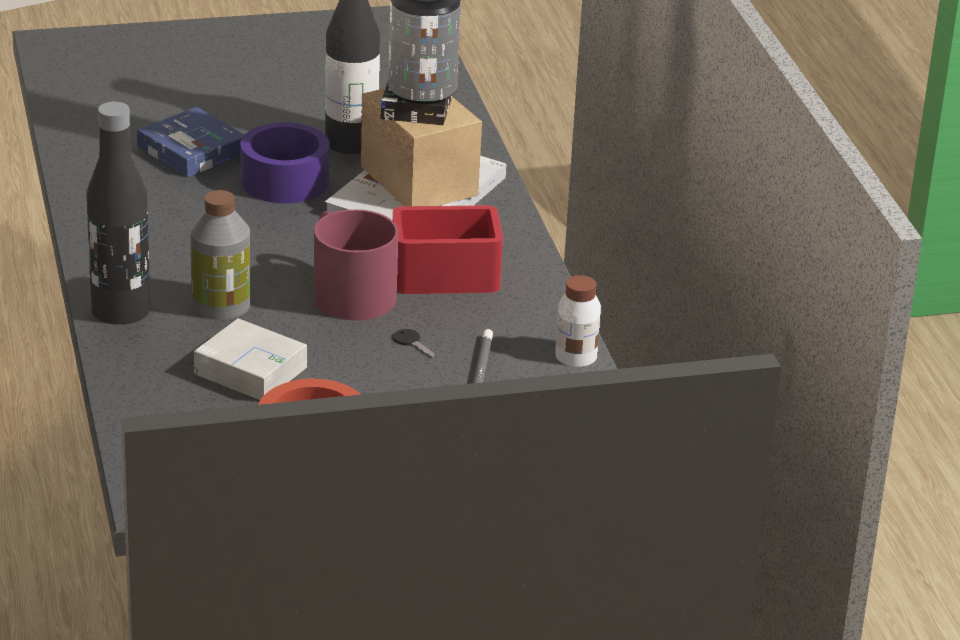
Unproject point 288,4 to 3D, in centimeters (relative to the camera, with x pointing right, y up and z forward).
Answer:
(-38.0, 62.6, 530.7)

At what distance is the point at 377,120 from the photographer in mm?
2898

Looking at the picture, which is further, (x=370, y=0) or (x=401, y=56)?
(x=370, y=0)

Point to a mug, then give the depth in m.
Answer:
[355, 264], 2.695 m

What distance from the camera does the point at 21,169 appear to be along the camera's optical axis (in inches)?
185.34

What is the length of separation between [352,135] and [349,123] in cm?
1.6

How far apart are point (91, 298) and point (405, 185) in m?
0.376

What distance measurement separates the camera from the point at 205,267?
8.828 ft

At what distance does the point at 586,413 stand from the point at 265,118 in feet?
3.273

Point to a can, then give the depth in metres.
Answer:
(424, 49), 2.807 metres

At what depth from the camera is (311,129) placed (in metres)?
2.969

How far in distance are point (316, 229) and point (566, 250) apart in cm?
93.8

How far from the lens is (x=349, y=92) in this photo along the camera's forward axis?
9.783 feet

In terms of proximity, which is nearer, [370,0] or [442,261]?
[442,261]

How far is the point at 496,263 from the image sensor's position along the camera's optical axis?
2.770m

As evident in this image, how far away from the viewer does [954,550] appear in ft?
12.747

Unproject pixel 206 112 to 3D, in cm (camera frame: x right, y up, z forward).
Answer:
(-31.1, 23.6, 304.4)

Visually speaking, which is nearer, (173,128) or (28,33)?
(173,128)

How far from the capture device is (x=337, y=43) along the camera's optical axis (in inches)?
116.32
